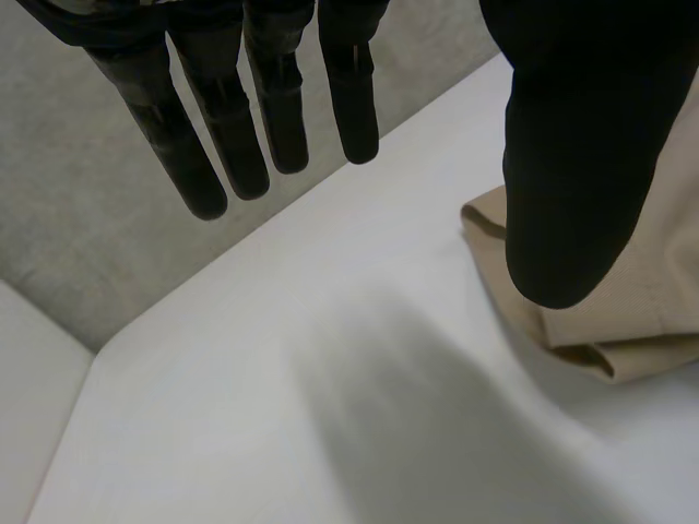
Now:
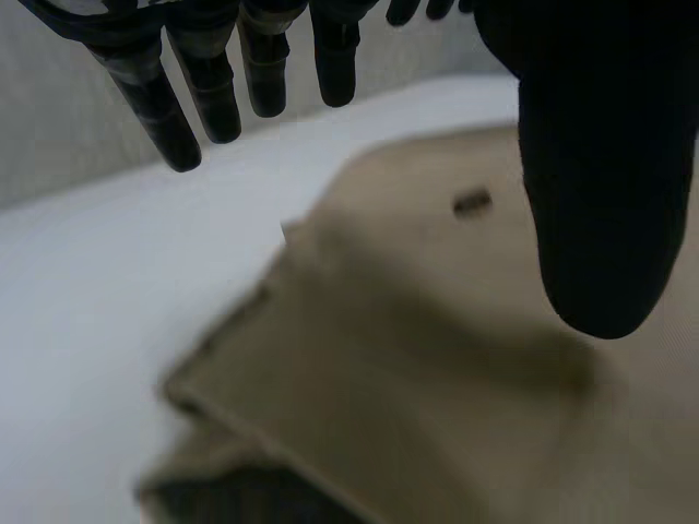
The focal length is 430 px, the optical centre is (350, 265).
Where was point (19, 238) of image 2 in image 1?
[348, 210]
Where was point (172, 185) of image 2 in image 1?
[462, 125]
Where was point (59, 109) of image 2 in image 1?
[325, 87]
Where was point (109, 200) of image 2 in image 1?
[403, 158]
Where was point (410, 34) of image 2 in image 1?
out of view
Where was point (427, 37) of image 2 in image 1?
out of view
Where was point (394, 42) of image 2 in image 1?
out of view
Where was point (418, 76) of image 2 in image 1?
out of view
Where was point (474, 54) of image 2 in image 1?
out of view
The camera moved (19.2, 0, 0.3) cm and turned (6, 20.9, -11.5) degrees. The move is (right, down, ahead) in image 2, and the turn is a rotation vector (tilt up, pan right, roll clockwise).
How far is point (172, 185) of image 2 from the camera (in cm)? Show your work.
In image 1: (462, 125)
Lens distortion: small
Corrected for the turn = (462, 125) rotated by (-6, -20.9, 11.5) degrees = (322, 186)
Parallax in x = 322 - 172 = 150 px
Pixels from centre = 322 - 350 = -28 px
Depth = (focal length * move right - pixels from centre * move ahead) / parallax = (430 * 19.2 - (-28) * 0.3) / 150 = (8256 - (-8.4)) / 150 = 8264.4 / 150 = 55.1 cm
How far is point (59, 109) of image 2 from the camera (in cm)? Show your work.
In image 1: (325, 87)
Lens distortion: small
Corrected for the turn = (325, 87) rotated by (-6, -20.9, 11.5) degrees = (197, 109)
Parallax in x = 197 - 59 = 138 px
Pixels from centre = 197 - 350 = -153 px
Depth = (focal length * move right - pixels from centre * move ahead) / parallax = (430 * 19.2 - (-153) * 0.3) / 138 = (8256 - (-45.9)) / 138 = 8301.9 / 138 = 60.2 cm
